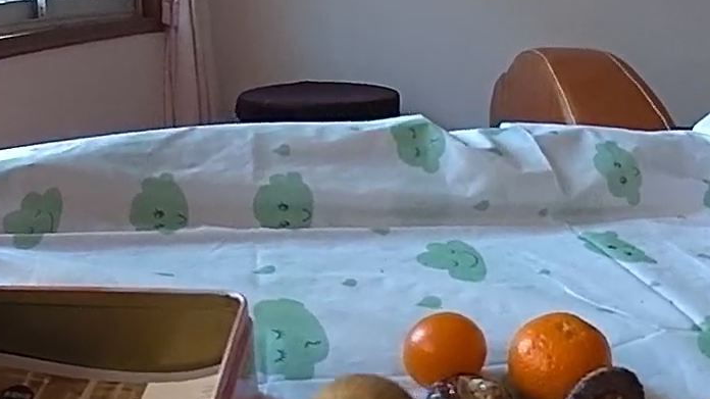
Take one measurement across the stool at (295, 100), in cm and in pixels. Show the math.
Actual size ≈ 56.9 cm
Edges: (235, 102), (399, 99)
Size in the image = √((399 − 235)² + (102 − 99)²) = 164 px
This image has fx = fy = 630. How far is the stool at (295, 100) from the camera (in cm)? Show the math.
Distance from the camera = focal length × actual size ÷ size in the image = 630 × 56.9 ÷ 164 = 218.6 cm
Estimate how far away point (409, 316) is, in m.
0.331
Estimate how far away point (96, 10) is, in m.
1.877
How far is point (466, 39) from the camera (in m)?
2.399
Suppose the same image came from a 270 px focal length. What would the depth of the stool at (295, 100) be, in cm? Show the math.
Distance from the camera = focal length × actual size ÷ size in the image = 270 × 56.9 ÷ 164 = 93.7 cm
